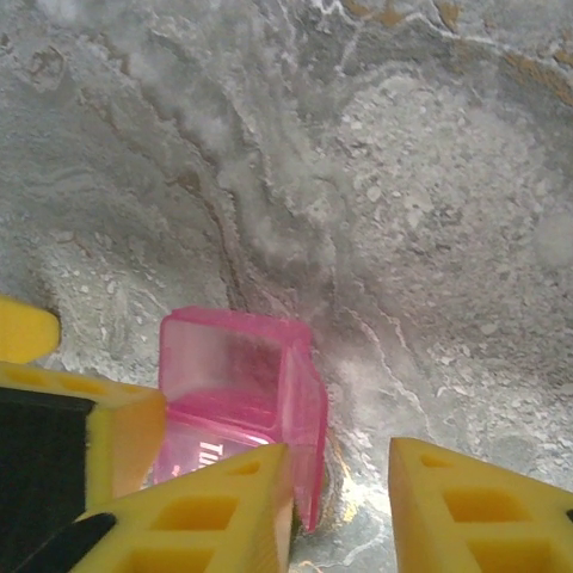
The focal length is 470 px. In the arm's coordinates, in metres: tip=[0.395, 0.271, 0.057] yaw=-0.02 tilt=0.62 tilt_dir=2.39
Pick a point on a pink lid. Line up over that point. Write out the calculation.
Pink lid: at (240, 382)
Going straight down, the gripper lands at: (405, 411)
Error right in the image ~ -0.042 m
Error up in the image ~ 0.008 m
Image right, in the arm's axes = (cos(yaw), sin(yaw)) = (cos(-0.02), sin(-0.02)) = (1.000, -0.020)
Image up, in the arm's axes = (-sin(yaw), cos(yaw)) = (0.020, 1.000)
Move = error right * image right + error up * image up = -0.042 * (1.000, -0.020) + 0.008 * (0.020, 1.000) = (-0.042, 0.009) m
New position = tip + move = (0.395, 0.271) + (-0.042, 0.009) = (0.353, 0.280) m
Distance to move = sqrt((-0.042)**2 + 0.009**2) = 0.043 m
Lined up before moving (within 0.02 m)? 0.043 >= 0.02, so no
